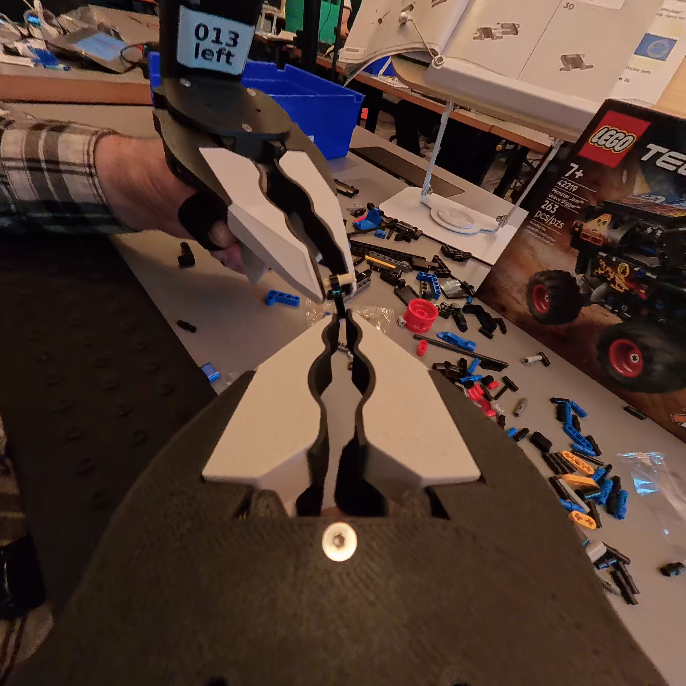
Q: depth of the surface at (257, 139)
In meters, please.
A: 0.175
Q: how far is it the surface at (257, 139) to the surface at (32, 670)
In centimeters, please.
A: 21.6
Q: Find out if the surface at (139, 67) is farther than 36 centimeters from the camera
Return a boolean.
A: True
